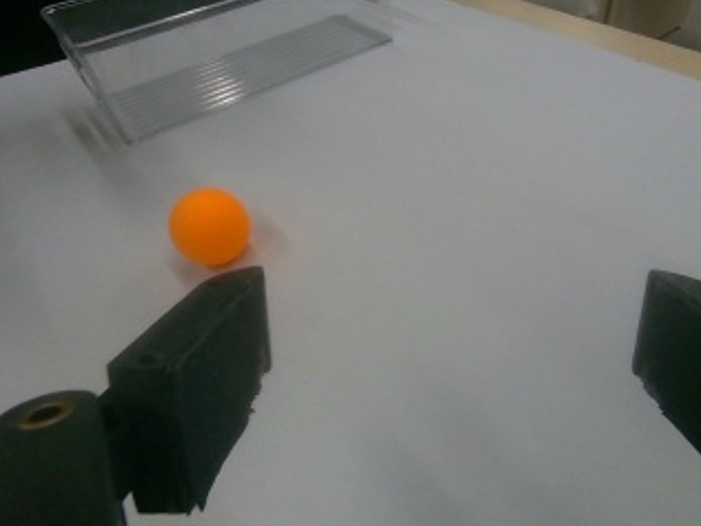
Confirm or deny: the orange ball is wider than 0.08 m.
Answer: no
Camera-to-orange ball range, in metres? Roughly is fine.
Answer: 0.24 m
